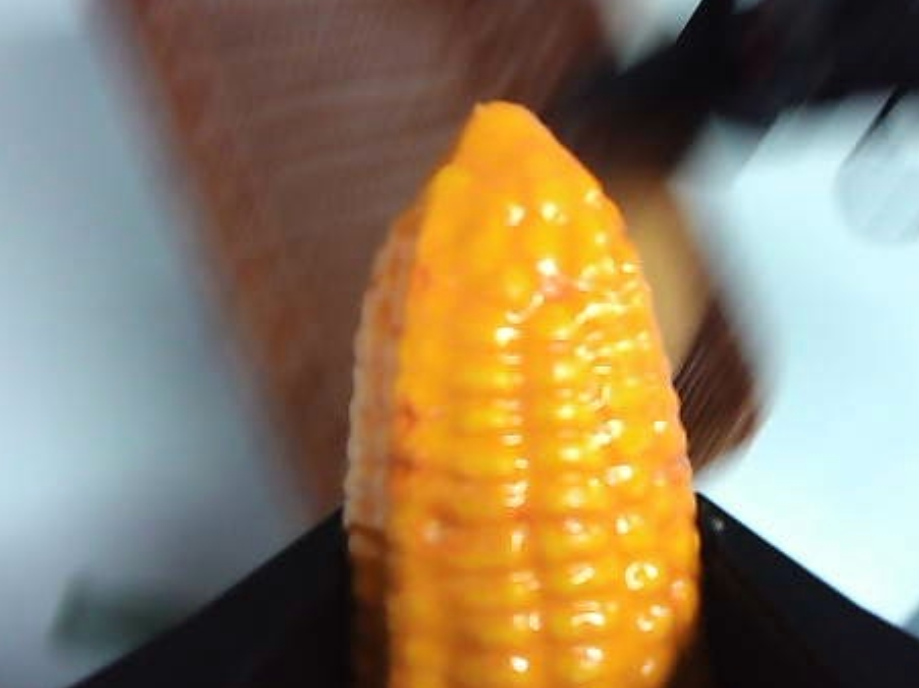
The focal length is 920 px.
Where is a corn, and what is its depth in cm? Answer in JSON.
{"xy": [528, 684], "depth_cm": 9.4}
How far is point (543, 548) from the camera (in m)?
0.096
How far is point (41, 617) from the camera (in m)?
0.331
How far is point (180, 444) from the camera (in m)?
0.383
